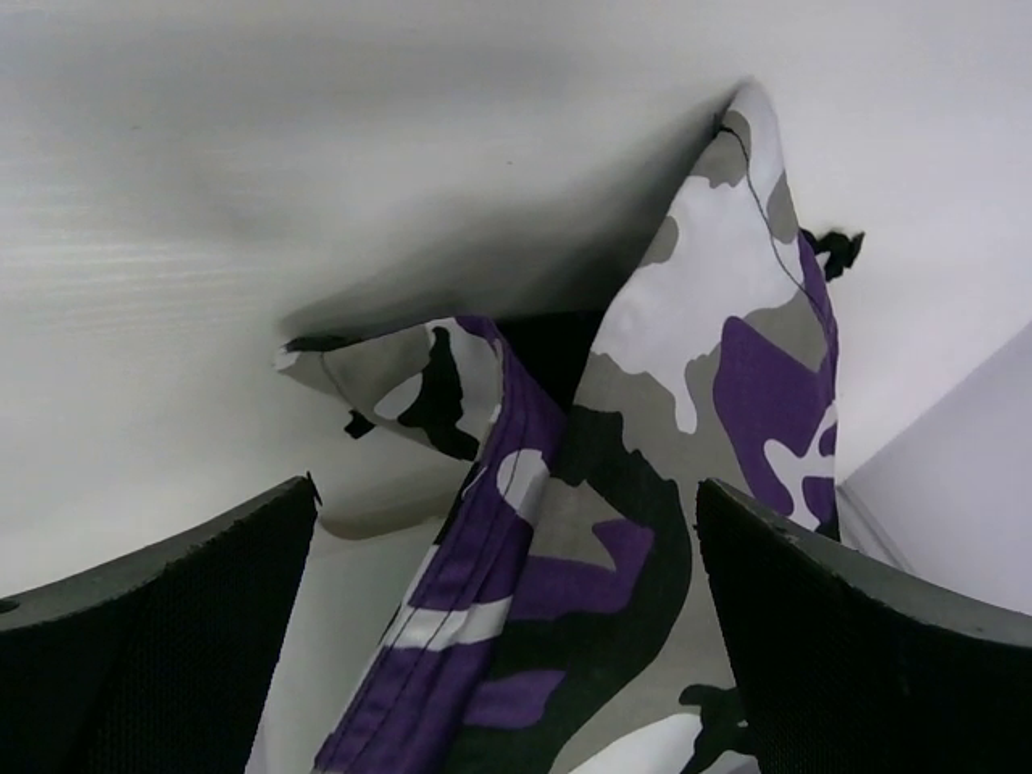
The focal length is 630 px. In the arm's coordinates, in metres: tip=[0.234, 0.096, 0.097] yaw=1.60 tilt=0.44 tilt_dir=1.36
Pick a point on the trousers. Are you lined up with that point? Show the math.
Trousers: pixel (645, 482)
Going straight down, the gripper lands at: (388, 247)
Offset right in the picture ≈ 0.045 m
Offset up in the picture ≈ -0.034 m
Picture right, in the arm's axes = (cos(yaw), sin(yaw)) = (cos(1.60), sin(1.60)) = (-0.029, 1.000)
Picture up, in the arm's axes = (-sin(yaw), cos(yaw)) = (-1.000, -0.029)
Move = offset right × picture right + offset up × picture up = 0.045 × (-0.029, 1.000) + (-0.034) × (-1.000, -0.029) = (0.033, 0.046) m
New position = tip + move = (0.234, 0.096) + (0.033, 0.046) = (0.267, 0.142) m
Length of the move = √(0.033² + 0.046²) = 0.057 m
Lined up (within 0.02 m)? 0.057 ≥ 0.02, so no
